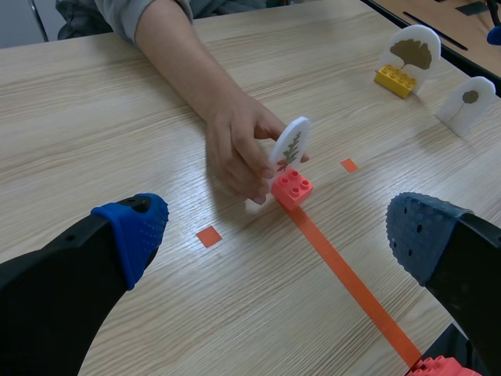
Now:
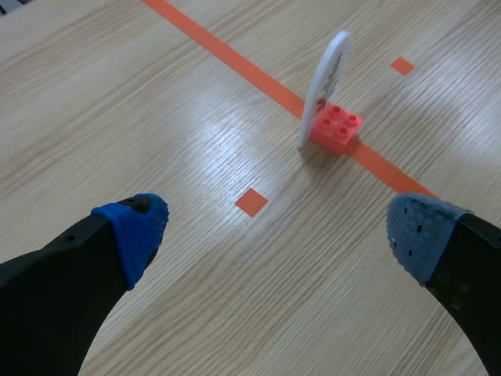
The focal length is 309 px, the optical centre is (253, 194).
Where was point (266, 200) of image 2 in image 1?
[221, 238]
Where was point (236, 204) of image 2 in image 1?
[196, 235]
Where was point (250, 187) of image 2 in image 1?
[211, 225]
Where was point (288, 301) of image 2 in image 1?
[216, 319]
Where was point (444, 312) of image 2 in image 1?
[333, 355]
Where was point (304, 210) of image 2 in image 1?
[248, 252]
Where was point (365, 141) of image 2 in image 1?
[308, 213]
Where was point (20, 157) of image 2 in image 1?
[32, 153]
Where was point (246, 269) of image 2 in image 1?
[191, 286]
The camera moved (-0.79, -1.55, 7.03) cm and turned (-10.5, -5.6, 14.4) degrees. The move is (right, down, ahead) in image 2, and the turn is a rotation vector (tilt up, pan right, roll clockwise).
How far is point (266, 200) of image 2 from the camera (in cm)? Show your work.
Match in image 1: (221, 238)
Lens distortion: small
Corrected for the turn = (221, 238) rotated by (10.5, 5.6, -14.4) degrees = (256, 184)
Shift in y = 184 − 200 = -16 px
Pixels from centre = 184 − 194 = -10 px
Depth = (focal length × move down − pixels from centre × move ahead) / shift = (309 × (-1.55) − (-10) × 7.03) / (-16) = (-478.95 − (-70.3)) / (-16) = -408.65 / (-16) = 25.5 cm
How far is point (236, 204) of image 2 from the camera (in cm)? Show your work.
Match in image 1: (196, 235)
Lens distortion: small
Corrected for the turn = (196, 235) rotated by (10.5, 5.6, -14.4) degrees = (232, 187)
Shift in y = 187 − 204 = -17 px
Pixels from centre = 187 − 194 = -7 px
Depth = (focal length × move down − pixels from centre × move ahead) / shift = (309 × (-1.55) − (-7) × 7.03) / (-17) = (-478.95 − (-49.21)) / (-17) = -429.74 / (-17) = 25.3 cm
